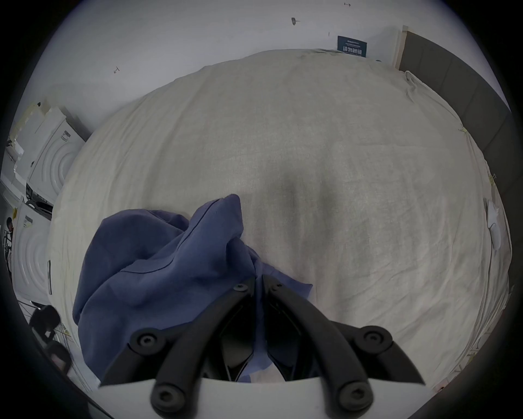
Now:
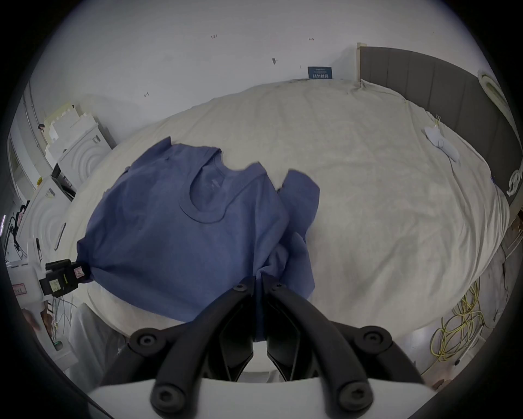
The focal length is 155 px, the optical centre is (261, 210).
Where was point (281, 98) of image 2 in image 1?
[326, 86]
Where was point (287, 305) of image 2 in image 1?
on the gripper
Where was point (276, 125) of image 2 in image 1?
[355, 194]
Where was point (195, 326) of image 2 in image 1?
on the gripper
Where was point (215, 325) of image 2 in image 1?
on the gripper
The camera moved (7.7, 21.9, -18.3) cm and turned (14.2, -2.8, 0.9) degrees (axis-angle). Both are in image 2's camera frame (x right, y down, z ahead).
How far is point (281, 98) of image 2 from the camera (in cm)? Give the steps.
Match in image 1: (326, 86)
Lens distortion: too large to triangulate
Depth ≈ 48.2 cm
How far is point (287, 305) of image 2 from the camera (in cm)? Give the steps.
Match in image 1: it moves with the camera, so can't triangulate
Depth ≈ 6.5 cm
